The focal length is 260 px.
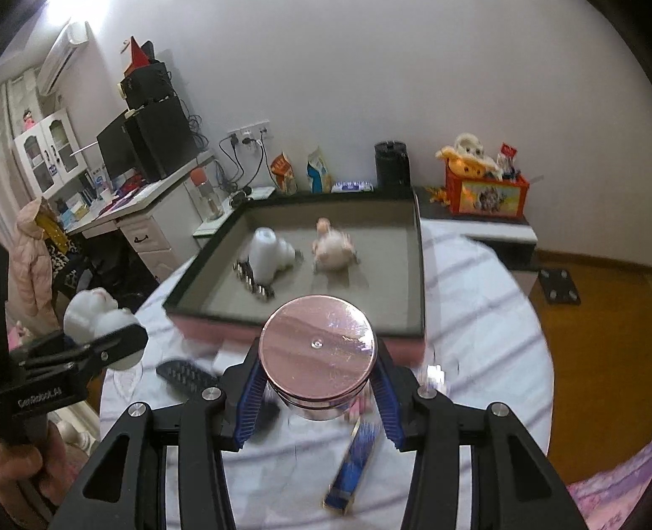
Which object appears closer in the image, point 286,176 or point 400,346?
point 400,346

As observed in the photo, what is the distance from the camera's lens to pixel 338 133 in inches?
40.56

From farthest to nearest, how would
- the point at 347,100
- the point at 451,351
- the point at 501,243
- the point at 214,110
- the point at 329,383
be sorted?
1. the point at 214,110
2. the point at 347,100
3. the point at 501,243
4. the point at 451,351
5. the point at 329,383

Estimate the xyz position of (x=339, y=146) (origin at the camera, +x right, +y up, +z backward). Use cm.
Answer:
(6.4, 52.8, -107.0)

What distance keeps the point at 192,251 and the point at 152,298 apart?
0.841 metres

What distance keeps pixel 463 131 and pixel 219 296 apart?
108.6cm

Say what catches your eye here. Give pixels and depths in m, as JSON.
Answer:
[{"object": "black remote", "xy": [183, 374], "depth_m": 0.218}, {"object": "rose-gold lid", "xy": [318, 341], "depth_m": 0.097}]

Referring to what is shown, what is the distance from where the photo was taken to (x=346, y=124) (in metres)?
0.993

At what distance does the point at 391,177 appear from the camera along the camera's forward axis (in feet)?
3.168

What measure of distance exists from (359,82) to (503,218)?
77.8 cm

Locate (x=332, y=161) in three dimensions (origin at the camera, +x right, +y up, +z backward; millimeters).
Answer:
(33, 473, -1126)

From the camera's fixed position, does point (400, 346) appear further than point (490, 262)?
No

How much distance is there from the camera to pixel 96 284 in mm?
1153

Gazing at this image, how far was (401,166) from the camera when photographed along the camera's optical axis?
915mm

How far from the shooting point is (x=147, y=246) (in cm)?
99.5

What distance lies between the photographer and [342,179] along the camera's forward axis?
117.9cm

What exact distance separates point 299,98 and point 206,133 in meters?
0.543

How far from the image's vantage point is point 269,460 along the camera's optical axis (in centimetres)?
16.7
